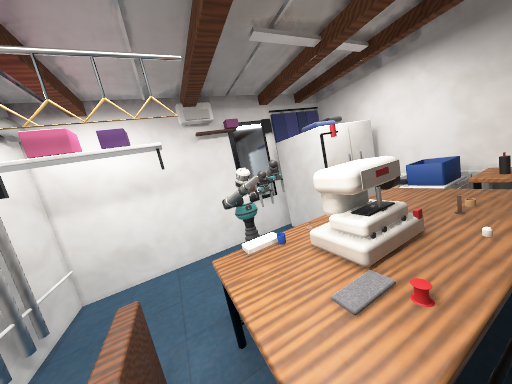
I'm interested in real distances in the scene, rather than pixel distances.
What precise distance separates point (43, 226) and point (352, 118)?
196.45 inches

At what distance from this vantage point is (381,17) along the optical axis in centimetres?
207.1

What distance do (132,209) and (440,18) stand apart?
477.9 cm

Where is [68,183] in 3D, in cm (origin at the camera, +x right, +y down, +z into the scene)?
(-247.1, -11.2, 241.0)

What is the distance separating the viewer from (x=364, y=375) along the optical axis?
0.512 metres

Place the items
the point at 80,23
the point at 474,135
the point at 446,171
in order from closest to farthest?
the point at 80,23 < the point at 446,171 < the point at 474,135

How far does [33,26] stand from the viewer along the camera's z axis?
133.7cm

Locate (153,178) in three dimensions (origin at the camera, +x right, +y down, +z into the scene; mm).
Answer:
(-1586, -209, 2830)

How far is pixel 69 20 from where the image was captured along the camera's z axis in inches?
53.14

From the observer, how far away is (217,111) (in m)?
3.219

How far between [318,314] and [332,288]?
167mm

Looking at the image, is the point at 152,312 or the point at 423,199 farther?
the point at 152,312

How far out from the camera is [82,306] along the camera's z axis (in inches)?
99.02

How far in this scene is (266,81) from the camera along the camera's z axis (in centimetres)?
305.3

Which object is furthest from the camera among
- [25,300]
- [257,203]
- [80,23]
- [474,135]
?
[257,203]

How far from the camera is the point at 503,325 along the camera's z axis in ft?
3.985

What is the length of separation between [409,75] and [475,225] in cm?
257.9

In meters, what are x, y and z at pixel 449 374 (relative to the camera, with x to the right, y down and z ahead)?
(0.508, 0.479, 0.480)

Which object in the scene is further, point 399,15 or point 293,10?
point 399,15

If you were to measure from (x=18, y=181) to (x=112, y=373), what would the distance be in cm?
261.9

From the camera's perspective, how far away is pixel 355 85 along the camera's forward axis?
333.5 cm

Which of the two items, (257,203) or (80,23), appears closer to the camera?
(80,23)

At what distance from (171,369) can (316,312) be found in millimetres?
1405
